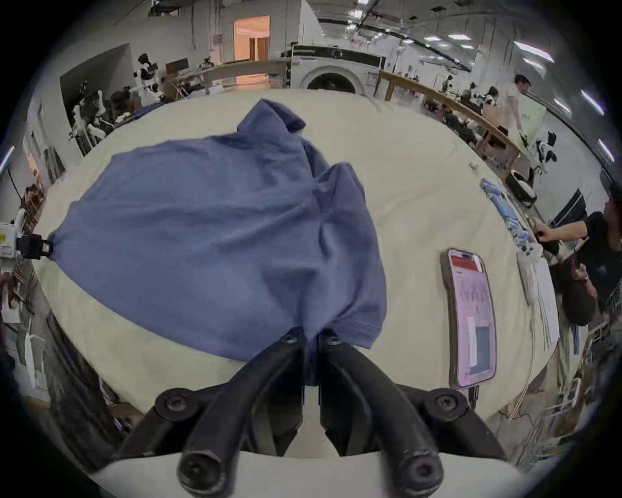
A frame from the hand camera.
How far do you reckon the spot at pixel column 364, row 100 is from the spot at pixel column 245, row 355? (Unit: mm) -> I get 885 mm.
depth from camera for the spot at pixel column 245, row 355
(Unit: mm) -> Somewhere near 111 mm.
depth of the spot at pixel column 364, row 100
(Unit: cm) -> It's 58.6 cm away.
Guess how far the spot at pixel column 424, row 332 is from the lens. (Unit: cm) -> Close to 13.9 cm.
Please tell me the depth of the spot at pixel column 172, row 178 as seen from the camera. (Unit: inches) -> Maybe 7.6 in.
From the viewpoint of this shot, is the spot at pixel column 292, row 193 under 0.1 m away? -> Nope
